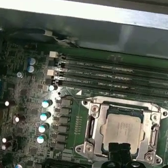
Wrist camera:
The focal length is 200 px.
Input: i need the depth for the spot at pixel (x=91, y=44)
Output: 21.2 cm
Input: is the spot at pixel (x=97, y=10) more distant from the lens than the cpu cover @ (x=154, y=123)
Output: No
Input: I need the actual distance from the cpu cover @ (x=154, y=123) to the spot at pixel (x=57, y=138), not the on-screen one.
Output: 11.3 cm
